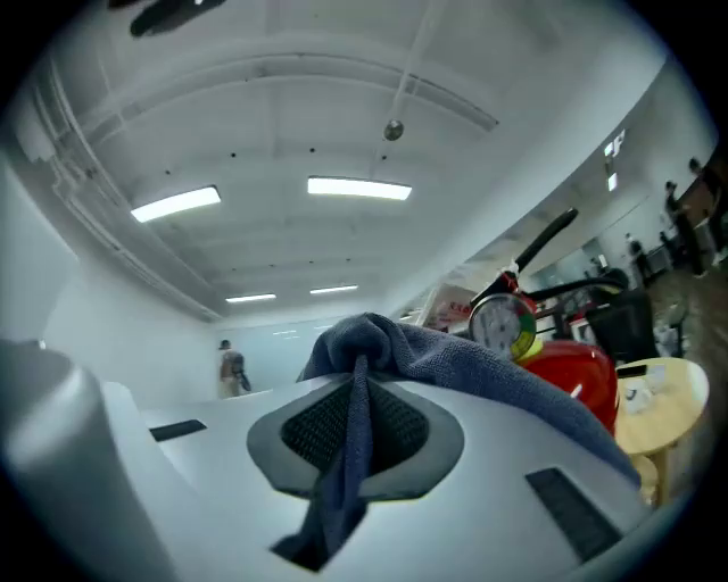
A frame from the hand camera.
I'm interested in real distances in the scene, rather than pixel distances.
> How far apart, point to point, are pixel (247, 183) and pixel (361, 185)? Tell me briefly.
About 1.83 meters.
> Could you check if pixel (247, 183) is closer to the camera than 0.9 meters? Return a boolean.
false
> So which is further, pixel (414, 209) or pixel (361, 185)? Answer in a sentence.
That would be pixel (414, 209).
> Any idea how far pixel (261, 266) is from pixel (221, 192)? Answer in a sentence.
It comes to 2.32 meters.
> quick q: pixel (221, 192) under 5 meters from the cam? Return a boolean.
true
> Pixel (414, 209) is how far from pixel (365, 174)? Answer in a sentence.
I get 1.39 meters.
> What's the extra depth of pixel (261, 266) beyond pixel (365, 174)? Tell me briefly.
Roughly 1.67 meters.
